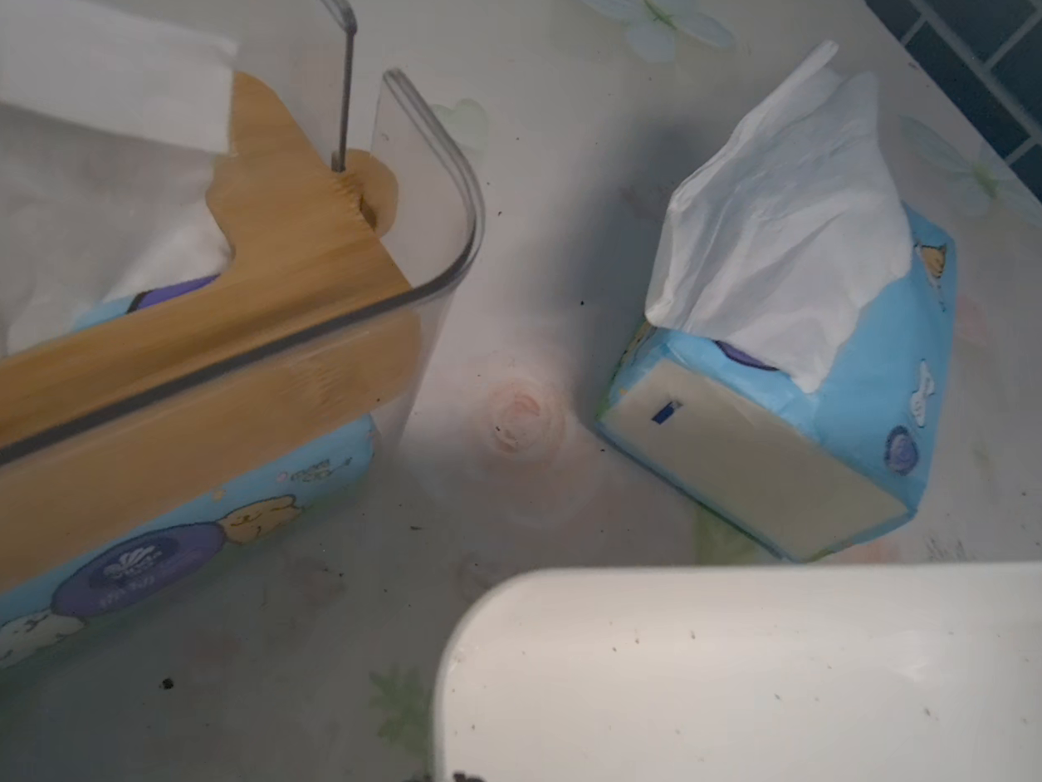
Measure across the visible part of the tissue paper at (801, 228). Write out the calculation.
Actual span: about 6.9 cm
Edges: (710, 159), (882, 289)
Apparent span = sqrt((882 - 710)^2 + (289 - 159)^2) = 216 px
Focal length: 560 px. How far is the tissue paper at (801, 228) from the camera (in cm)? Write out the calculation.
Distance from the camera = focal length * actual span / apparent span = 560 * 6.9 / 216 = 17.9 cm
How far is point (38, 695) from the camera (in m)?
0.155
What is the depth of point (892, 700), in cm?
15.1
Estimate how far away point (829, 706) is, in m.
0.148
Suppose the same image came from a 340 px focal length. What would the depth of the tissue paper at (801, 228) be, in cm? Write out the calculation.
Distance from the camera = focal length * actual span / apparent span = 340 * 6.9 / 216 = 10.9 cm
